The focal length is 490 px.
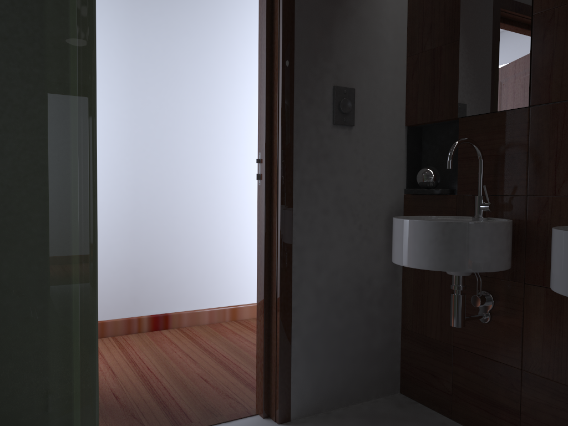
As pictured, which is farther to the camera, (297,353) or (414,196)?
(414,196)

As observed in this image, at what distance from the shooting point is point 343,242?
7.06 feet

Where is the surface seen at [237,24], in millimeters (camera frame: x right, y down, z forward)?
(-340, -1369, 3565)

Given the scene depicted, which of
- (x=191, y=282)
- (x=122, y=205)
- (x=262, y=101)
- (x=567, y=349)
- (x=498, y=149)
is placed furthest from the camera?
(x=191, y=282)

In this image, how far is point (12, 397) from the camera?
883 mm

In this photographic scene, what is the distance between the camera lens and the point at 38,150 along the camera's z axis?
34.9 inches

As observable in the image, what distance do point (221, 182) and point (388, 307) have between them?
170 cm

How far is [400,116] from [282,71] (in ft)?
2.11

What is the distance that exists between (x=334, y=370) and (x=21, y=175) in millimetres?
1644

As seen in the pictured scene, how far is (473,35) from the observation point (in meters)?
1.95

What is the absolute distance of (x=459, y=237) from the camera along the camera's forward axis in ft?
5.28

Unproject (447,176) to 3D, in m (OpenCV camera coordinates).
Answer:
(0.74, -0.16, 2.23)

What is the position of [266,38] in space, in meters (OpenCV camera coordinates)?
(-0.07, -0.71, 2.01)

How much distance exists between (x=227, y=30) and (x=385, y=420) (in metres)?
2.75

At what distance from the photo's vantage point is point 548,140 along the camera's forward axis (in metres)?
1.70

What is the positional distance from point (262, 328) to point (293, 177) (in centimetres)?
65

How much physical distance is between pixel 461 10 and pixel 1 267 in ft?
6.25

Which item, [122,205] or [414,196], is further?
[122,205]

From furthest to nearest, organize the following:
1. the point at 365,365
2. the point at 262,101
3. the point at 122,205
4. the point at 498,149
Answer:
the point at 122,205, the point at 365,365, the point at 262,101, the point at 498,149

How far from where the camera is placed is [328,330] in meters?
2.14

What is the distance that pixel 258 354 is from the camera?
211 cm

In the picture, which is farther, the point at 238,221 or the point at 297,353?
the point at 238,221

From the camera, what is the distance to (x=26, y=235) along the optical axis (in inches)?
34.7
